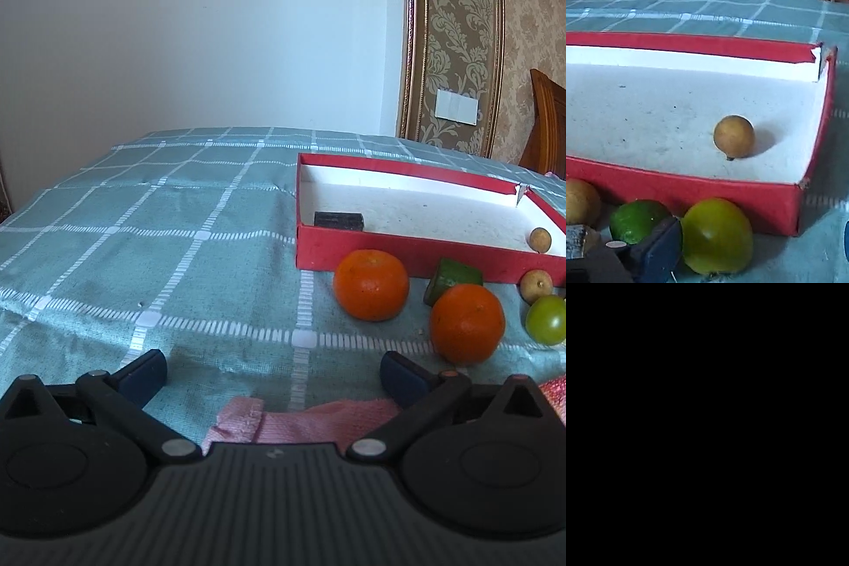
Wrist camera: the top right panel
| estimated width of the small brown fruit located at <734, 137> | 27 millimetres. |
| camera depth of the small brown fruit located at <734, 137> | 236 millimetres. |
